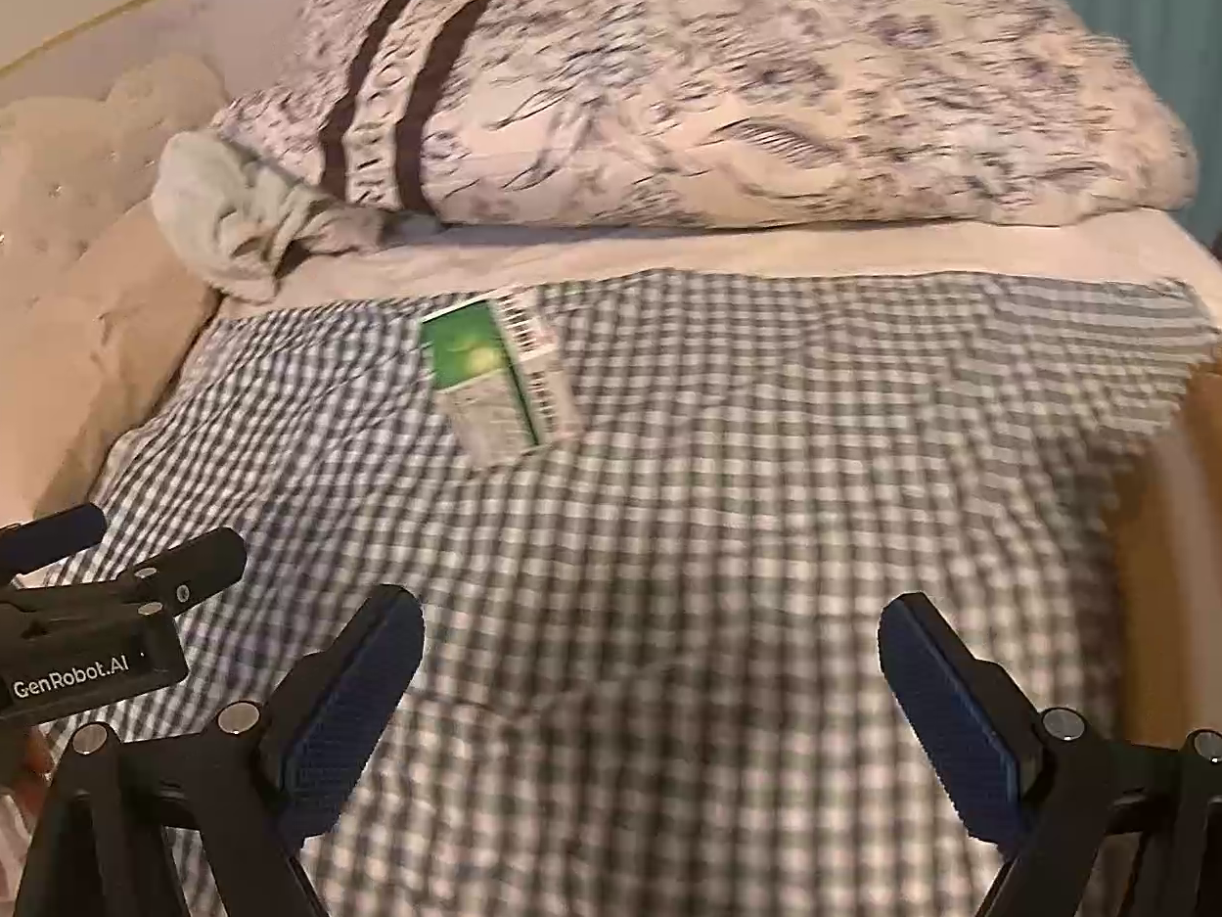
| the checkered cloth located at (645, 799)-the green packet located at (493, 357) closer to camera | The checkered cloth |
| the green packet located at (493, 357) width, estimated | 8 cm |
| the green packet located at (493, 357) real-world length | 11 cm |
